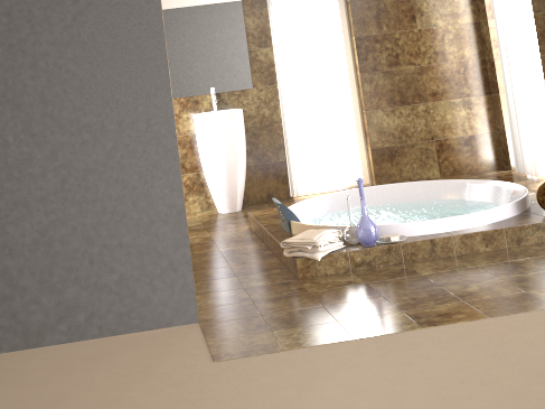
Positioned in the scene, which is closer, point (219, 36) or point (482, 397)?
point (482, 397)

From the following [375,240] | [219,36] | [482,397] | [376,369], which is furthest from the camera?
[219,36]

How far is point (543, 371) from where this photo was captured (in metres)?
4.24

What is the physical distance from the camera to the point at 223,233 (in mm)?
8073

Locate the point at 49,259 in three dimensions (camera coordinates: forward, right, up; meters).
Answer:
(5.35, -1.19, -0.29)

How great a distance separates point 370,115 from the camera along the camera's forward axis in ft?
31.1

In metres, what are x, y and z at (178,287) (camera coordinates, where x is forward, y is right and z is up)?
(5.49, -0.51, -0.43)

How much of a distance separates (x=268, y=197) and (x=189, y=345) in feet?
14.3

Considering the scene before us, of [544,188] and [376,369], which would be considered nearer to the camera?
[376,369]

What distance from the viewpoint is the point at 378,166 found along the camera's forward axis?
9557 millimetres

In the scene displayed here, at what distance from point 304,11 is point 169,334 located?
465 centimetres

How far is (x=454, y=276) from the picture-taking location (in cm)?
589

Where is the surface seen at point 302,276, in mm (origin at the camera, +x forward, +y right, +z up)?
(6234, 176, -410)

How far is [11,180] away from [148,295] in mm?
953

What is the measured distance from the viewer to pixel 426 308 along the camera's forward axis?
530 centimetres

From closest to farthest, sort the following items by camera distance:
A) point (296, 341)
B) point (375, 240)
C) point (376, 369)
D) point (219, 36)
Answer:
point (376, 369)
point (296, 341)
point (375, 240)
point (219, 36)

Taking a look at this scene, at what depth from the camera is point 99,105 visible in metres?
5.29

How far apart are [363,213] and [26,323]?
2167mm

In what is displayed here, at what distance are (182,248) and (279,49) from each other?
13.7ft

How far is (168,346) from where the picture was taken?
5156 mm

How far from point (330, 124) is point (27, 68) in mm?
4629

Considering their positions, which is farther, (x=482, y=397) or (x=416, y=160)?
(x=416, y=160)

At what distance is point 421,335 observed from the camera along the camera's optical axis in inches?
192
